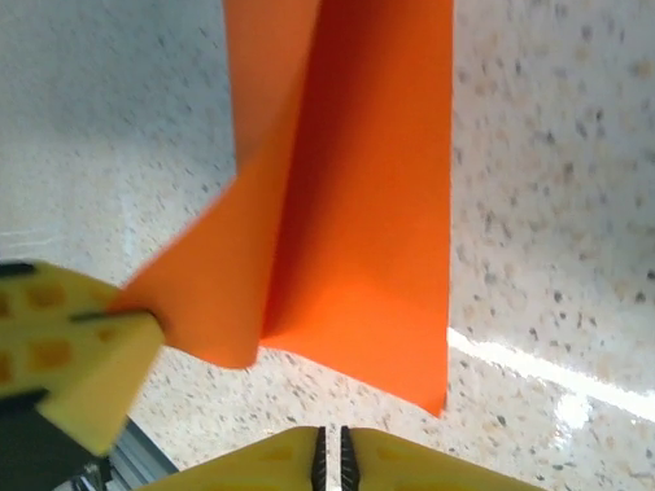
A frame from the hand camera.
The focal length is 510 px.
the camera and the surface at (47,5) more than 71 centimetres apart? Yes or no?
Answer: no
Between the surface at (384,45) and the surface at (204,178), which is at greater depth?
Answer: the surface at (204,178)
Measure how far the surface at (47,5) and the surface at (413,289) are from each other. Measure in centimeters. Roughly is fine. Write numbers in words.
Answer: thirty-five centimetres
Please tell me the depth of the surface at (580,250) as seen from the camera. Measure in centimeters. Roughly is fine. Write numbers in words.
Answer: twelve centimetres
